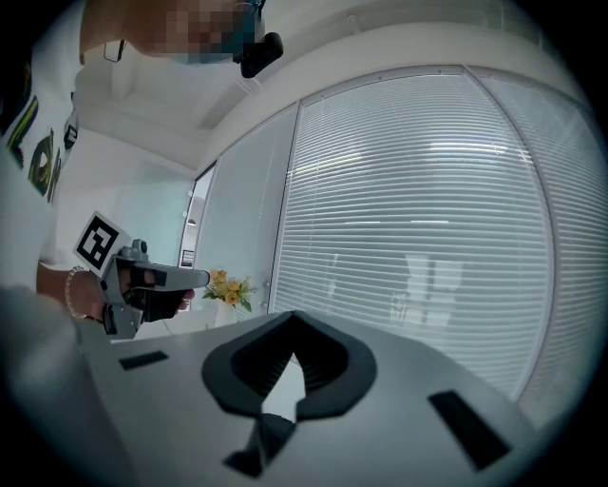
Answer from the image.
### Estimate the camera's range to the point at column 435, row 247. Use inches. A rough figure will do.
14

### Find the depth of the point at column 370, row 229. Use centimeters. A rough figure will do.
47

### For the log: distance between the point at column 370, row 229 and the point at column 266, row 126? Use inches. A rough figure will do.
46

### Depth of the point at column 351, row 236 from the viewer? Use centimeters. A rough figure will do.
50

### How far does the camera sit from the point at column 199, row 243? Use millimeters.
1246

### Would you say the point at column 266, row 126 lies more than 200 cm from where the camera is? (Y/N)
N.

